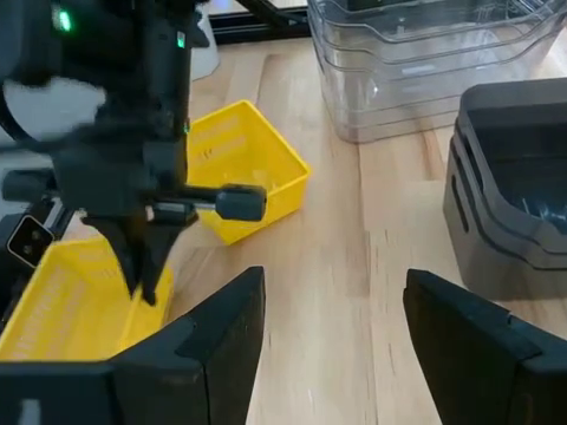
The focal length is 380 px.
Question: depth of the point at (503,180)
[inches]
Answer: The point at (503,180) sits about 14.5 inches away.

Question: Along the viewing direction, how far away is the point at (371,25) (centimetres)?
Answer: Approximately 34.9 centimetres.

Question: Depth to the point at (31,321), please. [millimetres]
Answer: Roughly 316 millimetres from the viewpoint.

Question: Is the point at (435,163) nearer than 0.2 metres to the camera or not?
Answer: No.

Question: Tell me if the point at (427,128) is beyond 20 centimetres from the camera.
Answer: Yes.

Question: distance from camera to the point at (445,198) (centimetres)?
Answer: Approximately 36.1 centimetres.

